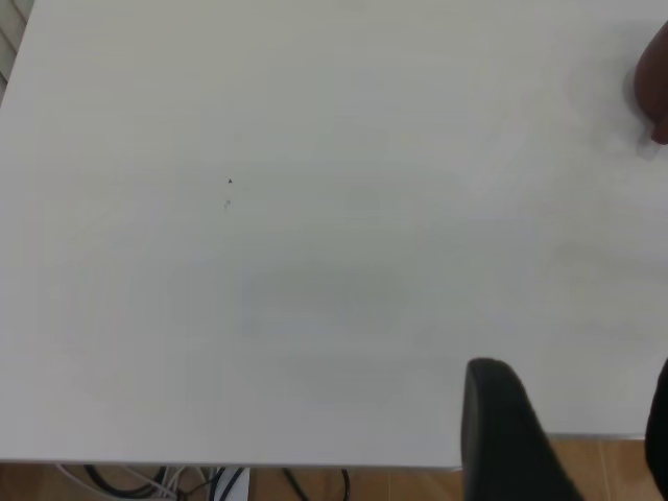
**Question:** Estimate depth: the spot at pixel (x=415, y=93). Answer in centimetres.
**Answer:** The camera is 60.2 cm from the spot at pixel (x=415, y=93).

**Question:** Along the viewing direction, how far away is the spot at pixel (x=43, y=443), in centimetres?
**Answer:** Somewhere near 46.7 cm.

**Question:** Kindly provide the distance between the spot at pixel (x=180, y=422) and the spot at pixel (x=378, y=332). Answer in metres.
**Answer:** It comes to 0.163 m.

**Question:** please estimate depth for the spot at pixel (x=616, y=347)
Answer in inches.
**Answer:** The camera is 19.4 in from the spot at pixel (x=616, y=347).

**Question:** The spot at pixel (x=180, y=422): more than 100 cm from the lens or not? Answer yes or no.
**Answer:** no

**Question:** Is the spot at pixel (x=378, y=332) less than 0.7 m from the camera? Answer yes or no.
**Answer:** yes

